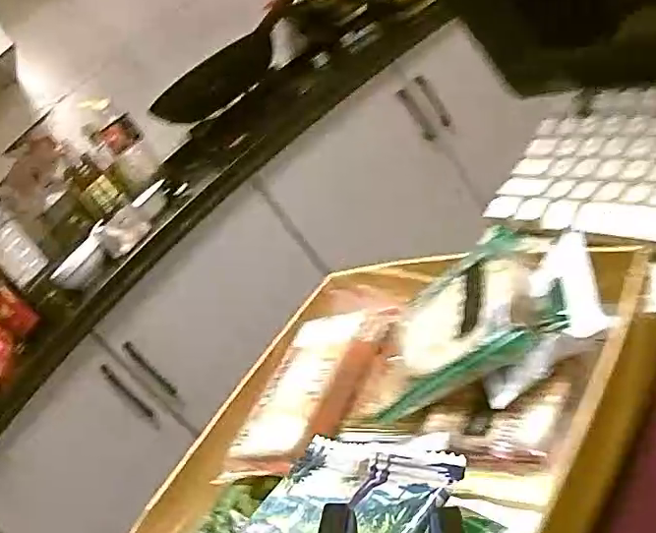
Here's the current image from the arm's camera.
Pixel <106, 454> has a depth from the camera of 932 millimeters.
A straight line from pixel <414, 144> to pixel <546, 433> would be 994 millimeters long.
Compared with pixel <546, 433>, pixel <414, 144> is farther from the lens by 943 millimeters.
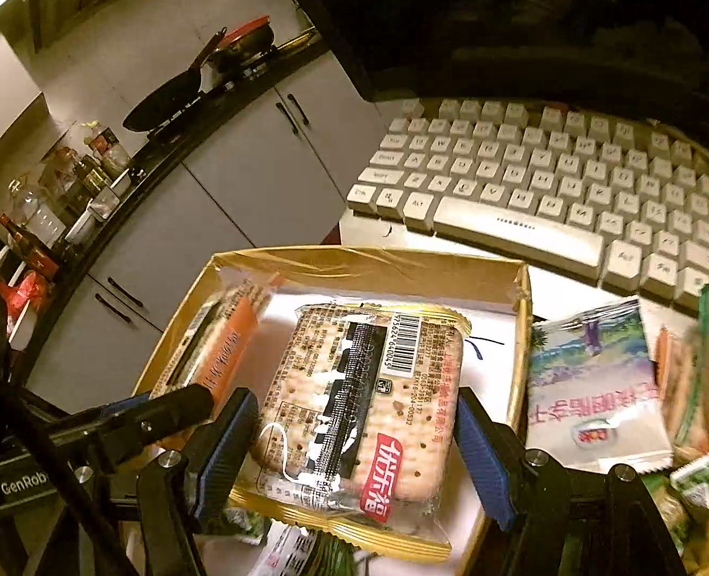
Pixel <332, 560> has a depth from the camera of 101 millimeters.
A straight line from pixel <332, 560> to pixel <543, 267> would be 177 millimeters long.
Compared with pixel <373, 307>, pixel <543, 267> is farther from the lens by 33 millimeters.
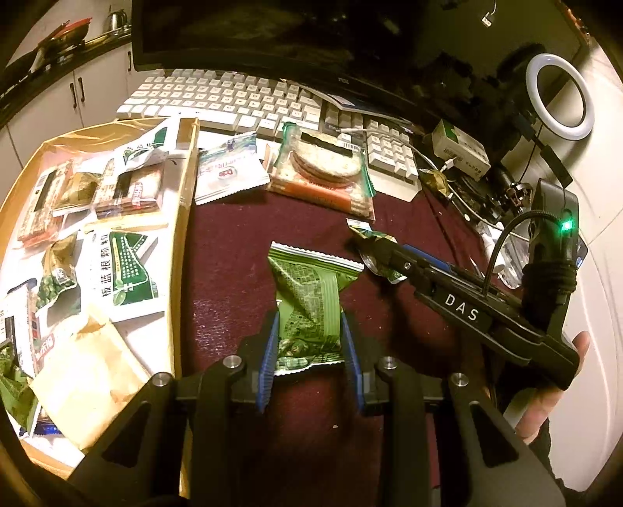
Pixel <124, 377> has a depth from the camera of 79 millimeters.
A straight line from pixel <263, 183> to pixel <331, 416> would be 183 millimeters long.
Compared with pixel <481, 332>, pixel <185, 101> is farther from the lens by 131 millimeters.
